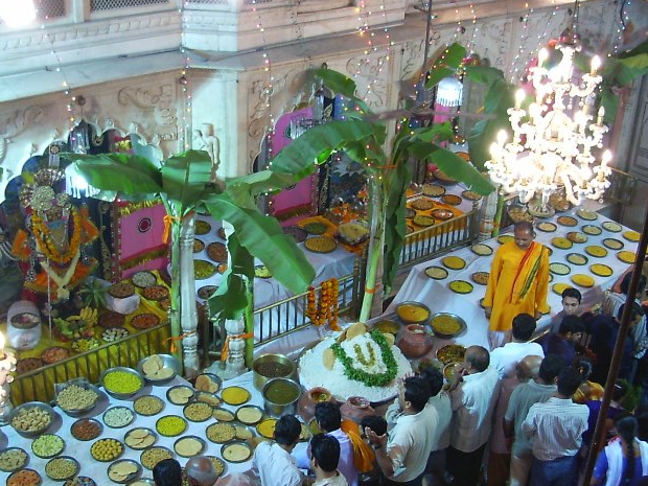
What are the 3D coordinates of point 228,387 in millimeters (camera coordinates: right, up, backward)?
(-842, -1270, -7533)

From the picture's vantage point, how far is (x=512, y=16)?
9.54 metres

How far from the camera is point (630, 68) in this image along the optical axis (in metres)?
10.3

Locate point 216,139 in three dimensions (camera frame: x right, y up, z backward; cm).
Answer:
(-92, 89, -732)

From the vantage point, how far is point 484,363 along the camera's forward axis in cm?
611

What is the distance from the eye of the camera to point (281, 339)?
841 centimetres

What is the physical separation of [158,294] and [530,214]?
4.69m

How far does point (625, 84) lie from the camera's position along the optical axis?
10.5 metres

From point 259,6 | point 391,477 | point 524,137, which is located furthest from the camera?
point 524,137

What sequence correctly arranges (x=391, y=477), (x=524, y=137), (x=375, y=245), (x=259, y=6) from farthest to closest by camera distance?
1. (x=524, y=137)
2. (x=375, y=245)
3. (x=259, y=6)
4. (x=391, y=477)

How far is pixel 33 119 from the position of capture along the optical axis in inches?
248

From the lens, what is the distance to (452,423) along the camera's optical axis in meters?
6.35

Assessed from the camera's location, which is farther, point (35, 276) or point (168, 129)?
point (35, 276)

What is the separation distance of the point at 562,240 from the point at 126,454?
582cm

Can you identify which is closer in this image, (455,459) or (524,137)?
(455,459)

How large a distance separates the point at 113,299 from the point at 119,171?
112 inches

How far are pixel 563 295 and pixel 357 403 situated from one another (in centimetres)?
236

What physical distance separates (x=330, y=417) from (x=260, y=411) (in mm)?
1840

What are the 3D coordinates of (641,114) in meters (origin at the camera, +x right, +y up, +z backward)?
(4.51, 1.83, -12.08)

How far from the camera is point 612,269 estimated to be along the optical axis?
955 centimetres

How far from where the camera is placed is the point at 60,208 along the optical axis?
27.7 ft

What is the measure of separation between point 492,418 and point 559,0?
5.70 meters
